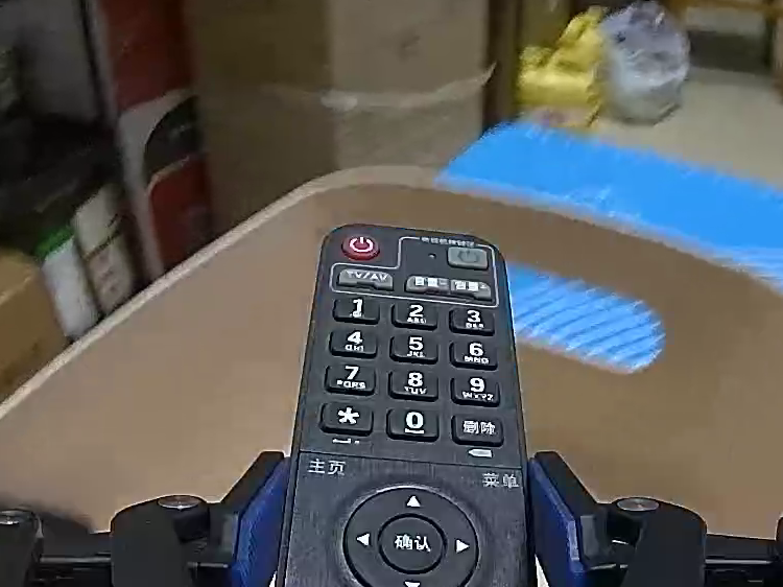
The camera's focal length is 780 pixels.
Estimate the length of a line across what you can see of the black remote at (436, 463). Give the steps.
Actual size ≈ 3.5 cm
Endpoints: (292, 451), (523, 471)
Size in pixels = √((523 - 292)² + (471 - 451)²) = 232 px
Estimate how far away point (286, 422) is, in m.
0.325
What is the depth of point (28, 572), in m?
0.075
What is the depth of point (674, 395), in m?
0.283
